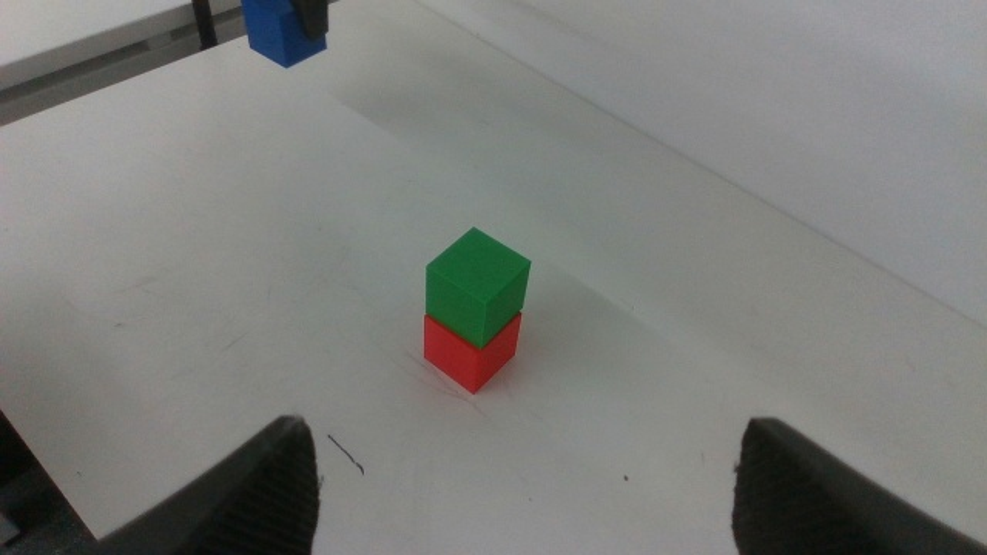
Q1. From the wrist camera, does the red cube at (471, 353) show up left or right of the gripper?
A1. left

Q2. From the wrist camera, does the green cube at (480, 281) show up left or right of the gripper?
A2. left

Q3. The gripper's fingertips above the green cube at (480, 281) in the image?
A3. no

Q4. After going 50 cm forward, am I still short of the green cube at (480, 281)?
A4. no

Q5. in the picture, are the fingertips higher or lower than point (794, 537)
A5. higher

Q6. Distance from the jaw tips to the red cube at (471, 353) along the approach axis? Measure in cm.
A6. 33.3 cm

